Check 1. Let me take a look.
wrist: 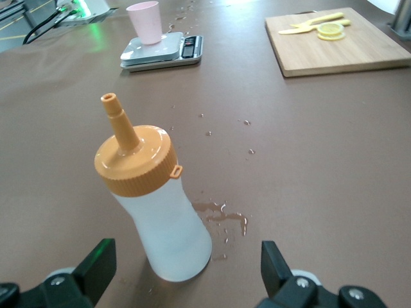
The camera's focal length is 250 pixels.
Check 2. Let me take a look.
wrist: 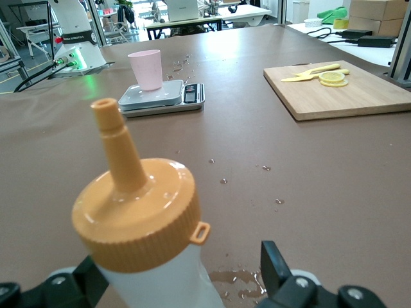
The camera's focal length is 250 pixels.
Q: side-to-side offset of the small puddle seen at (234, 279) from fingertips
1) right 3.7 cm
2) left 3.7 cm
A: 1
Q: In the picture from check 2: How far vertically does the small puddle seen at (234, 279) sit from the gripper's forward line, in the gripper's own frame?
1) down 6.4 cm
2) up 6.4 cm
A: 1
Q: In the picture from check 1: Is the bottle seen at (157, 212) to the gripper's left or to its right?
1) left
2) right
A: 1
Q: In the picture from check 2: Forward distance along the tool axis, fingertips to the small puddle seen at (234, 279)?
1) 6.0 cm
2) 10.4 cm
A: 1
